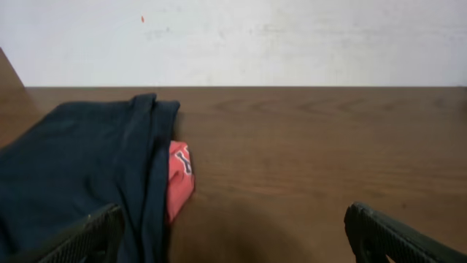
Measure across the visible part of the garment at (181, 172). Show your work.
Physical size ≈ 10.5 cm
Edges: (179, 209), (183, 142)
Size in pixels = √((183 − 179)² + (209 − 142)²) = 67 px
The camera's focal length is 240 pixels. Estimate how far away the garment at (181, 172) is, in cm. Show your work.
Distance = focal length × physical size / size in pixels = 240 × 10.5 / 67 = 37.6 cm
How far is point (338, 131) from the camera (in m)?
0.481
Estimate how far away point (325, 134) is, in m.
0.474
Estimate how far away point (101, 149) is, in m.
0.340
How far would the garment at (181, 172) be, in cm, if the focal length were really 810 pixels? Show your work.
Distance = focal length × physical size / size in pixels = 810 × 10.5 / 67 = 126.9 cm
